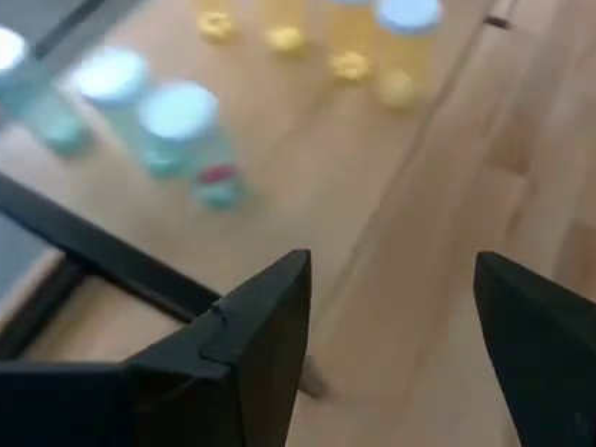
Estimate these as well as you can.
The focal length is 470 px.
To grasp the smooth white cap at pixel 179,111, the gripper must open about 3 cm.
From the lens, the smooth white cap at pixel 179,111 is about 17 cm away.
